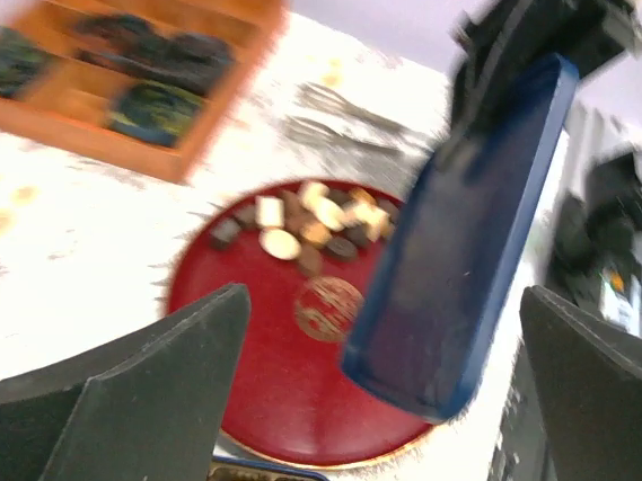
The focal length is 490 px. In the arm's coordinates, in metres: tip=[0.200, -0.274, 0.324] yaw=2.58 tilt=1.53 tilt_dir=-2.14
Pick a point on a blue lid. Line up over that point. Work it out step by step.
Blue lid: pixel (427, 319)
Going straight down, the gripper lands at: (314, 469)
Gap right in the image ≈ 0.032 m
Gap up in the image ≈ 0.026 m
Image right, in the arm's axes = (cos(yaw), sin(yaw)) = (cos(2.58), sin(2.58)) = (-0.846, 0.533)
Image up, in the arm's axes = (-sin(yaw), cos(yaw)) = (-0.533, -0.846)
Move = gap right × image right + gap up × image up = 0.032 × (-0.846, 0.533) + 0.026 × (-0.533, -0.846) = (-0.041, -0.005) m
New position = tip + move = (0.200, -0.274) + (-0.041, -0.005) = (0.159, -0.279) m
Length of the move = √((-0.041)² + (-0.005)²) = 0.041 m
Already lined up (within 0.02 m)? 0.041 ≥ 0.02, so no
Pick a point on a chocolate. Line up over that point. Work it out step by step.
Chocolate: pixel (341, 248)
Going straight down, the gripper lands at: (314, 469)
Gap right in the image ≈ 0.011 m
Gap up in the image ≈ 0.222 m
Image right, in the arm's axes = (cos(yaw), sin(yaw)) = (cos(2.58), sin(2.58)) = (-0.846, 0.533)
Image up, in the arm's axes = (-sin(yaw), cos(yaw)) = (-0.533, -0.846)
Move = gap right × image right + gap up × image up = 0.011 × (-0.846, 0.533) + 0.222 × (-0.533, -0.846) = (-0.128, -0.182) m
New position = tip + move = (0.200, -0.274) + (-0.128, -0.182) = (0.072, -0.456) m
Length of the move = √((-0.128)² + (-0.182)²) = 0.223 m
Already lined up (within 0.02 m)? 0.223 ≥ 0.02, so no
